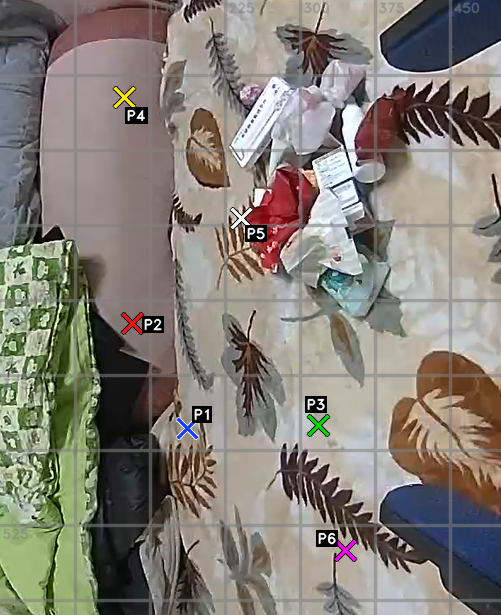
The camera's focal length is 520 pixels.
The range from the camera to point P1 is 76.7 cm.
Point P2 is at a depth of 83.3 cm.
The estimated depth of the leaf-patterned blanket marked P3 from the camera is 50.9 cm.
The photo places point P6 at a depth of 45.7 cm.
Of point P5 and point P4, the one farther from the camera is point P4.
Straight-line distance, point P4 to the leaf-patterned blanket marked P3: 67.3 cm.
